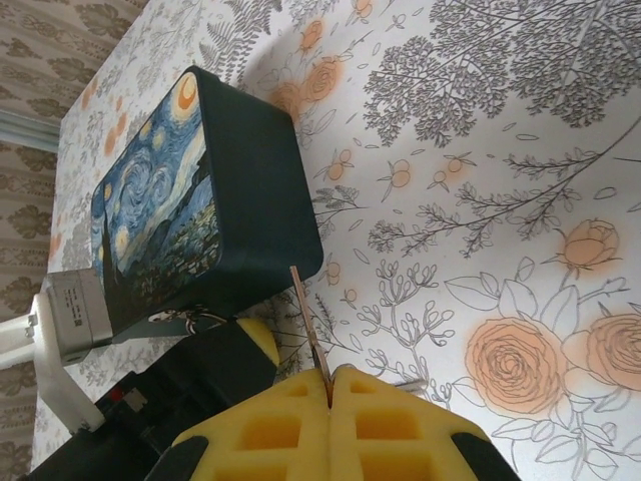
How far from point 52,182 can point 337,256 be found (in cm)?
80.7

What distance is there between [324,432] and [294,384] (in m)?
0.020

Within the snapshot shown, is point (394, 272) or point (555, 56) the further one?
point (394, 272)

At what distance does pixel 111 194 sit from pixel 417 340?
24.2 cm

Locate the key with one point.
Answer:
(308, 321)

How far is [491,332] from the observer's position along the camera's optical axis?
16.9 centimetres

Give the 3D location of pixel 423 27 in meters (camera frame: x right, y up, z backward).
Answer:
(0.054, 0.115, -0.210)

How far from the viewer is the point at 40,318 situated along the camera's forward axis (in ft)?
0.612

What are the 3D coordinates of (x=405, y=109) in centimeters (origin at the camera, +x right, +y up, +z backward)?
(4.4, 7.1, -21.2)

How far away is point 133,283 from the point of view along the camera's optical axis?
0.811 ft

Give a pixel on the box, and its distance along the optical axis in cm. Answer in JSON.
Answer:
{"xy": [200, 200], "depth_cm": 20.2}

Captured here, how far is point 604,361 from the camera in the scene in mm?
141

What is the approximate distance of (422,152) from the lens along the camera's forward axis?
0.202 metres

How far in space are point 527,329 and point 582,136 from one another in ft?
0.263

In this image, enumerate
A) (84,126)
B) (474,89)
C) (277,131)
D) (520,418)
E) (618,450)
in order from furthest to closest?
(84,126) → (277,131) → (474,89) → (520,418) → (618,450)

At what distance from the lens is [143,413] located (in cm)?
17.9

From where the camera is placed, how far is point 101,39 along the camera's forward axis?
0.585 m

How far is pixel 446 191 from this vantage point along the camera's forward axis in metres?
0.190

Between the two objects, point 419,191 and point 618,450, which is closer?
point 618,450
